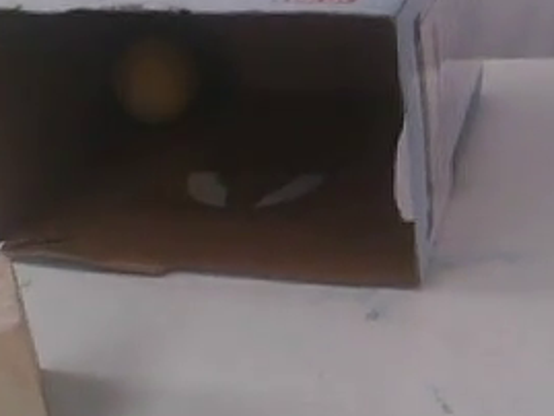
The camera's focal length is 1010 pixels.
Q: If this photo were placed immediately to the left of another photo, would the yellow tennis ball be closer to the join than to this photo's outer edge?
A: no
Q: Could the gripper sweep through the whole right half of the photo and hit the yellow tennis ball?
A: no
